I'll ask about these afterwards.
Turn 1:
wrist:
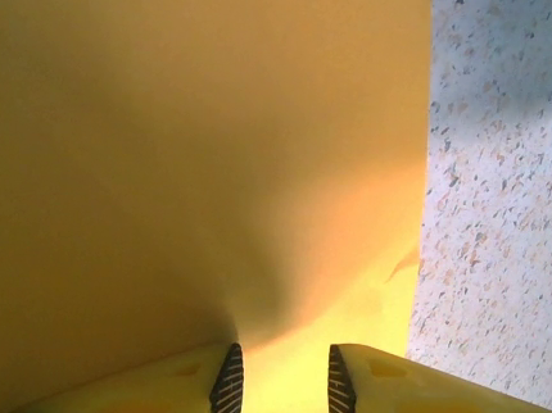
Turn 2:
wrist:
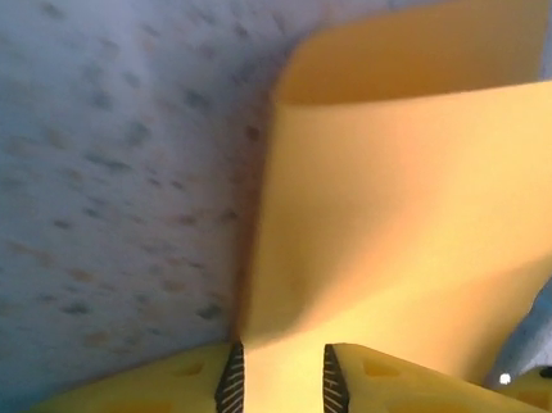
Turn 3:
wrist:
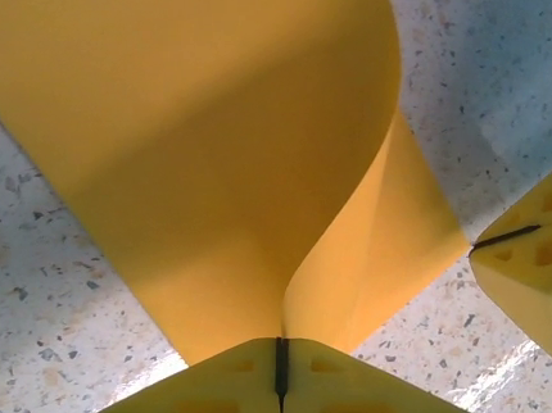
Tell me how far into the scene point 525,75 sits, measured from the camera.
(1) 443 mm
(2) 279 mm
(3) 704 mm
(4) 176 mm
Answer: (4)
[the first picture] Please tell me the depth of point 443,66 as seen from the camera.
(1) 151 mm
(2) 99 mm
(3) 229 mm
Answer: (2)
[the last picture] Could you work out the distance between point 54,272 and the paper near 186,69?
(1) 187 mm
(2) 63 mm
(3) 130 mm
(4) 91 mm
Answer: (2)
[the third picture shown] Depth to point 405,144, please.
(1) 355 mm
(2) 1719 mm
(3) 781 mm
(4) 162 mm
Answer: (4)
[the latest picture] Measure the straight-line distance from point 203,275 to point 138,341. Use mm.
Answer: 25 mm.
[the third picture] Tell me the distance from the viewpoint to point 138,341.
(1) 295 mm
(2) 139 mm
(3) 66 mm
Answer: (2)
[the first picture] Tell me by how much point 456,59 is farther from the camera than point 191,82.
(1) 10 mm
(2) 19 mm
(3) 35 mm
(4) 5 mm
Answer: (3)
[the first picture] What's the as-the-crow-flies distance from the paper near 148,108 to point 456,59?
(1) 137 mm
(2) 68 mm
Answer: (2)
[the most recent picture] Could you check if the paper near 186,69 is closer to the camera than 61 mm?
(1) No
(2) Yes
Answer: (1)
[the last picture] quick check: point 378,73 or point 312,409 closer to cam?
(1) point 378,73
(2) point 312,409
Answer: (2)
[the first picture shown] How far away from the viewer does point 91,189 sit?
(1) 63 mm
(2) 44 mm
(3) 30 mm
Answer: (1)
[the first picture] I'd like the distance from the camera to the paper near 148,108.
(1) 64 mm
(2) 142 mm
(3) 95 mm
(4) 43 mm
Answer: (1)
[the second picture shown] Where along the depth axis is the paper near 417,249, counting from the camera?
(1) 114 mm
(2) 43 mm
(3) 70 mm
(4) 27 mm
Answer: (1)
